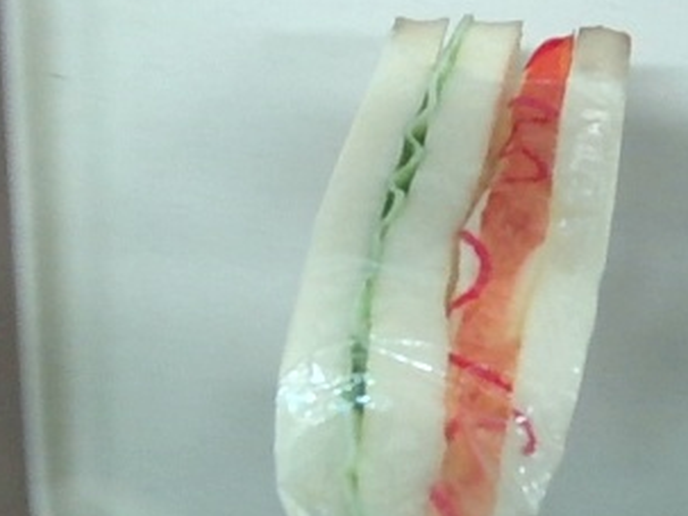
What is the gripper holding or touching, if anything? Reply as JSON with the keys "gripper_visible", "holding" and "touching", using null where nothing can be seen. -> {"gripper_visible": false, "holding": null, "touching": null}
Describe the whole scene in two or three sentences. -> A sandwich in clear plastic wrap lies on a plain, pale surface, with its cut side showing. It has three layers of white bread, with a thin green leafy filling in one gap and an orange-red filling with bright pink-red strands in the other. A raised pale edge runs down the left side of the picture.
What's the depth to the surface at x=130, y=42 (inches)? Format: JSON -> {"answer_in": 9.5}
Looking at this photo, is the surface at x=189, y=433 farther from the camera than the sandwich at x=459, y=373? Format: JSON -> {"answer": true}
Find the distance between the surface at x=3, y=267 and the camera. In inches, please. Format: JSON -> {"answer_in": 10.8}
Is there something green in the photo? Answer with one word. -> Yes
